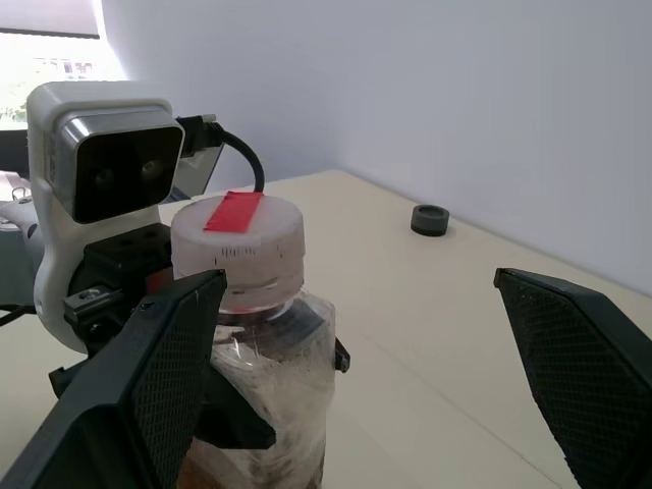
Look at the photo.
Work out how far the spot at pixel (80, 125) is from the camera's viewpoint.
approximately 5.0in
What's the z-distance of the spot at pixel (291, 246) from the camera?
approximately 4.8in
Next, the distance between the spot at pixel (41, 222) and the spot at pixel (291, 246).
approximately 4.4in
